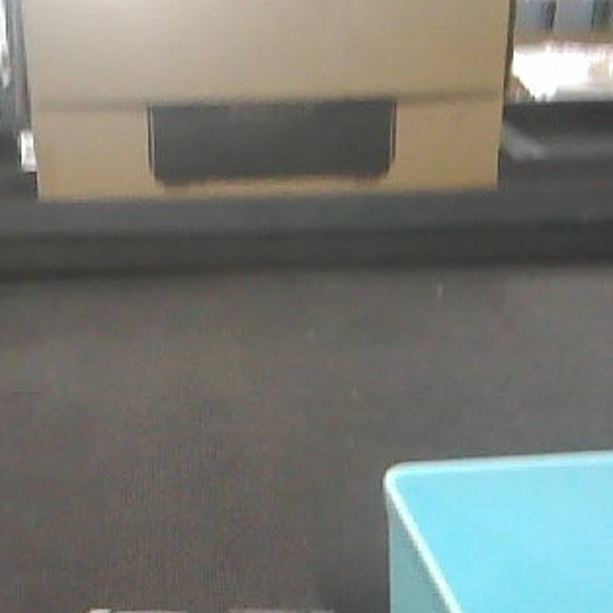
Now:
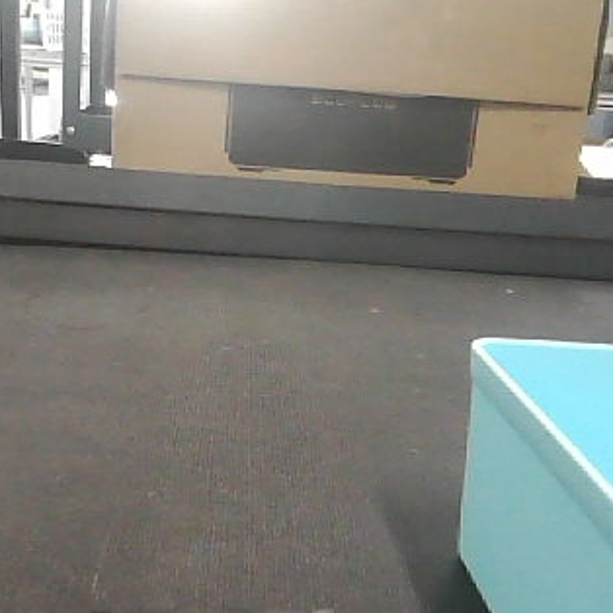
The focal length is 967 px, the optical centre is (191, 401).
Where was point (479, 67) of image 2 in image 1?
[393, 65]
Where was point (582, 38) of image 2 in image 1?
[493, 23]
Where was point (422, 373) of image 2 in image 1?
[357, 417]
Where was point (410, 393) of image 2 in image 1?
[347, 446]
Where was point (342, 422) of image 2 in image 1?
[283, 495]
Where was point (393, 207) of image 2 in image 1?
[321, 213]
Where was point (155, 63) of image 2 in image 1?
[70, 92]
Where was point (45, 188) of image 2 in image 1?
out of view
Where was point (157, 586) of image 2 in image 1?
out of view
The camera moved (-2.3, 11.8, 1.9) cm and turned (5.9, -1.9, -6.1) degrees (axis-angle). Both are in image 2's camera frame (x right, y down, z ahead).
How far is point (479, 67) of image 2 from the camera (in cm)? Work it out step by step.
In image 1: (393, 65)
Lens distortion: small
Corrected for the turn = (393, 65) rotated by (-5.9, 1.9, 6.1) degrees = (449, 195)
Shift in y = 195 - 67 = 128 px
Pixels from centre = 195 - 401 = -206 px
Depth = (focal length * move down - pixels from centre * move ahead) / shift = (967 * 11.8 - (-206) * 1.9) / 128 = (11410.6 - (-391.4)) / 128 = 11802 / 128 = 92.2 cm
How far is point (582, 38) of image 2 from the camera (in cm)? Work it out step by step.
In image 1: (493, 23)
Lens distortion: small
Corrected for the turn = (493, 23) rotated by (-5.9, 1.9, 6.1) degrees = (551, 165)
Shift in y = 165 - 38 = 127 px
Pixels from centre = 165 - 401 = -236 px
Depth = (focal length * move down - pixels from centre * move ahead) / shift = (967 * 11.8 - (-236) * 1.9) / 127 = (11410.6 - (-448.4)) / 127 = 11859 / 127 = 93.4 cm
